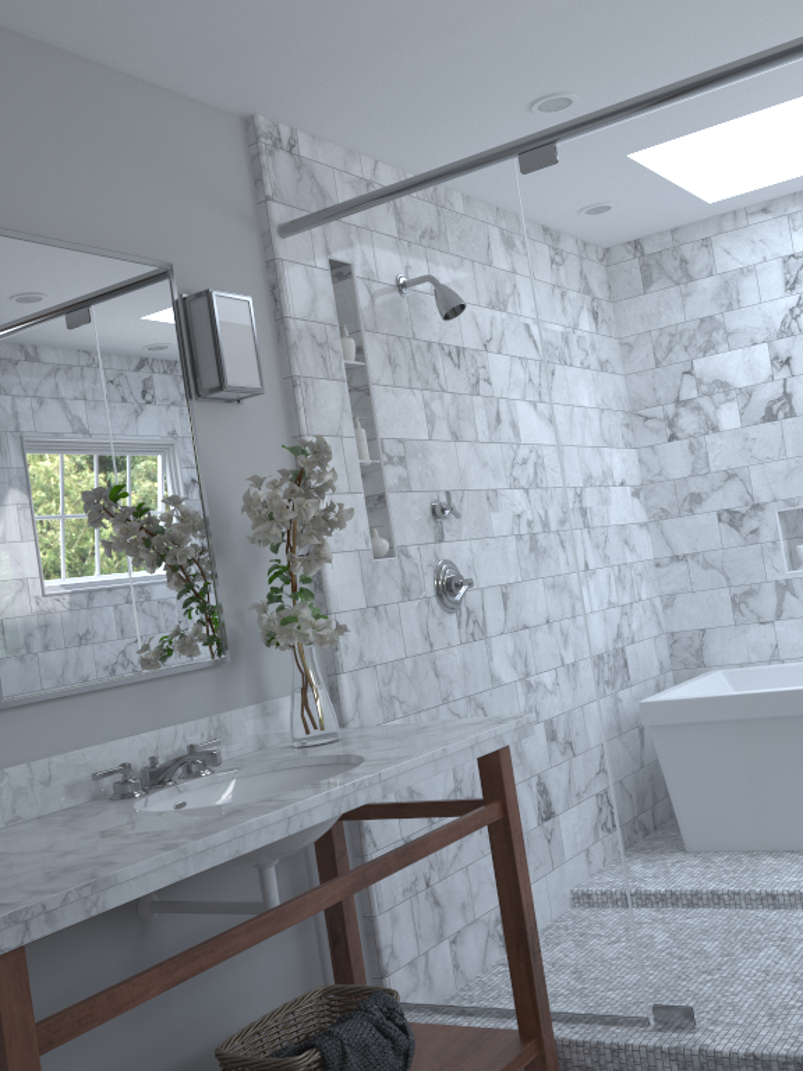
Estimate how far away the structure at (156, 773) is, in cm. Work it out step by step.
Edges: (98, 788), (221, 756)
Real size ≈ 27.0 cm
Size in the image = √((221 − 98)² + (788 − 756)²) = 127 px
Focal length ≈ 1240 px
Distance from the camera = focal length × real size / size in the image = 1240 × 27.0 / 127 = 263.6 cm
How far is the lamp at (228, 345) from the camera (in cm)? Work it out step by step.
Edges: (214, 289), (230, 400)
Real size ≈ 28.0 cm
Size in the image = √((230 − 214)² + (400 − 289)²) = 112 px
Distance from the camera = focal length × real size / size in the image = 1240 × 28.0 / 112 = 310.0 cm
